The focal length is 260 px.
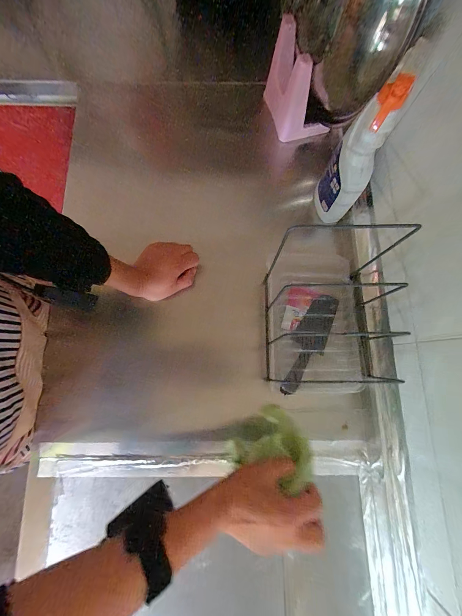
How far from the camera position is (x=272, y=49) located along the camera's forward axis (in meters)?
0.393

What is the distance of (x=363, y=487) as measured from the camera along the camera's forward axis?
15.26 inches

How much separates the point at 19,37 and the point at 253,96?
80.4 cm

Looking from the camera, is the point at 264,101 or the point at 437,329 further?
the point at 264,101

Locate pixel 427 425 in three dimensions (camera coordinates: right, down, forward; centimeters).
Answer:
(26.5, 15.8, 34.4)

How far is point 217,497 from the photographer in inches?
10.64

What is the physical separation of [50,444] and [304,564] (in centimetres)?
41.8

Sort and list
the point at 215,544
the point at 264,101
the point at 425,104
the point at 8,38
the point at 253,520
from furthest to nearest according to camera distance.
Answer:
the point at 8,38 > the point at 264,101 > the point at 215,544 > the point at 425,104 > the point at 253,520

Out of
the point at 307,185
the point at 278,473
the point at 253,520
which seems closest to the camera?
the point at 253,520

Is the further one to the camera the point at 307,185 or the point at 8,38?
the point at 8,38

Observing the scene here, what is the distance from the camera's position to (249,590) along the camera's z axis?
366 millimetres

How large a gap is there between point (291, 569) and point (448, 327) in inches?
15.89

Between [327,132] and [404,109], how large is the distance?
0.172 meters

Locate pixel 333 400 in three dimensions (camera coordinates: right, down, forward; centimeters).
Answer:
(16.5, 14.9, 41.2)

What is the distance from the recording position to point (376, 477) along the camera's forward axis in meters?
0.388

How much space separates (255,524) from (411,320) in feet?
1.036

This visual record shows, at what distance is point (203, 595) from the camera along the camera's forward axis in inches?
14.29

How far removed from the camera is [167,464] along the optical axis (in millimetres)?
391

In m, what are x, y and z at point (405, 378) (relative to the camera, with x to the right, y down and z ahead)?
(0.243, 0.099, 0.356)

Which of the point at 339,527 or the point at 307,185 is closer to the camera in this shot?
the point at 339,527

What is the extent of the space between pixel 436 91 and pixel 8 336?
1.925 ft

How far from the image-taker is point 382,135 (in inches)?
12.72

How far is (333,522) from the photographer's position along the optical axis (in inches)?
15.04
